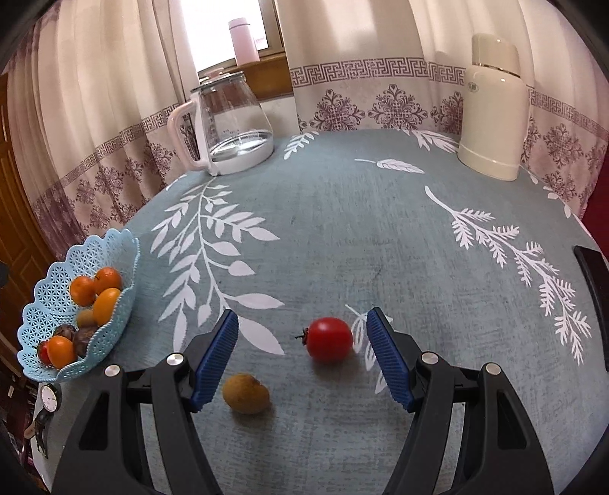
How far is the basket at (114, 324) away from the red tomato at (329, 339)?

It comes to 16.5cm.

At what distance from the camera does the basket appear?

Close to 13.4cm.

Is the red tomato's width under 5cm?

Yes

